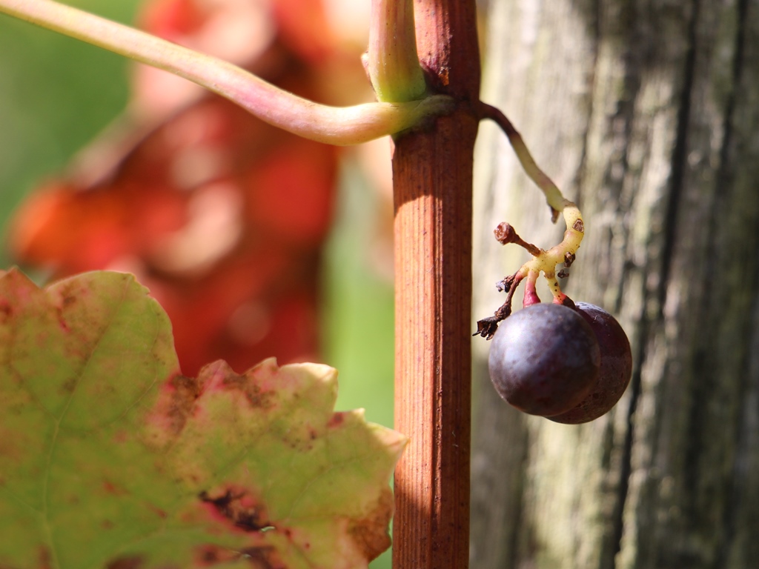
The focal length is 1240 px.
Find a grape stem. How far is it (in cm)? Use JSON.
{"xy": [537, 253], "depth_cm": 13.8}
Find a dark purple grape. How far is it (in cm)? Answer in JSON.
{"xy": [608, 370], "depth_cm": 14.7}
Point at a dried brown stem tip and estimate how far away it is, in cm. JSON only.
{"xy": [513, 238], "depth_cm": 13.8}
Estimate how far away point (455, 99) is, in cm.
14.8
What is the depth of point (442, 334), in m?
0.144
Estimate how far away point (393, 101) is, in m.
0.146
